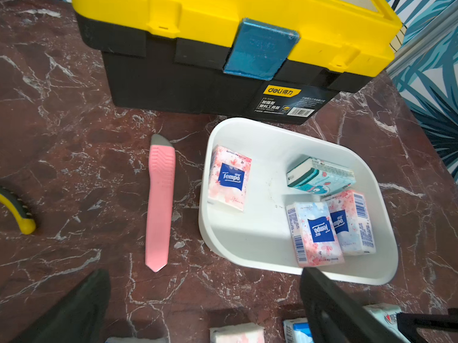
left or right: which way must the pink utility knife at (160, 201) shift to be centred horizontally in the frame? right
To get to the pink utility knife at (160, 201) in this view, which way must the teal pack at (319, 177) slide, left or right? left
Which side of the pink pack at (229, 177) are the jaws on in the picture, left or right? left
